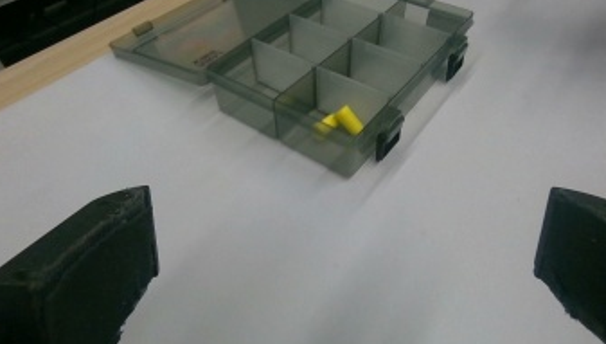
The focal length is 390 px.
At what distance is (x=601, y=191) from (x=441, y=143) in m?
0.110

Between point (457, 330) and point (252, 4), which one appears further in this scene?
point (252, 4)

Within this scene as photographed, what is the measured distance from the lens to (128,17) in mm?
462

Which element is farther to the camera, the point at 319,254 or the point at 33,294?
the point at 319,254

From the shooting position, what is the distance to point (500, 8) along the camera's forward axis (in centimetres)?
42.0

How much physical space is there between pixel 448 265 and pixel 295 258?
0.297 feet

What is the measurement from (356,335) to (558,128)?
0.230 metres

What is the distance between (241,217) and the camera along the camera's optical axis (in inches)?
9.95

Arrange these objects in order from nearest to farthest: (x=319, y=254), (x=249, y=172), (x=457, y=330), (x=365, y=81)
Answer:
1. (x=457, y=330)
2. (x=319, y=254)
3. (x=249, y=172)
4. (x=365, y=81)

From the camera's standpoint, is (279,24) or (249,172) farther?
(279,24)

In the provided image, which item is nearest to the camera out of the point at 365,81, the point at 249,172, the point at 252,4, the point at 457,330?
the point at 457,330

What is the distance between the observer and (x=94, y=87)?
0.342 metres

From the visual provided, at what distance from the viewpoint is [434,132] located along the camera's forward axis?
299mm

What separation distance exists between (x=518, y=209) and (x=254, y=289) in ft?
0.580

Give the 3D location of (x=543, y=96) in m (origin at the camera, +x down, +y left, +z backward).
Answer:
(-0.064, -0.204, -0.324)

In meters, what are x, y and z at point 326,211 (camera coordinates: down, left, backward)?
(0.026, -0.015, -0.254)

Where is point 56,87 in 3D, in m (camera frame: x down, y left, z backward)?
(-0.074, 0.214, -0.343)

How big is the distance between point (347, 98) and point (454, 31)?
113 millimetres

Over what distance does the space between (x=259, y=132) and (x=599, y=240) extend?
0.818 ft

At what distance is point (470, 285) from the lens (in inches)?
8.65

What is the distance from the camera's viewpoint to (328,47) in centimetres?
33.3

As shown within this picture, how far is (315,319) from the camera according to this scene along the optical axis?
21.0 centimetres

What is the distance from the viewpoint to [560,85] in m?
0.333
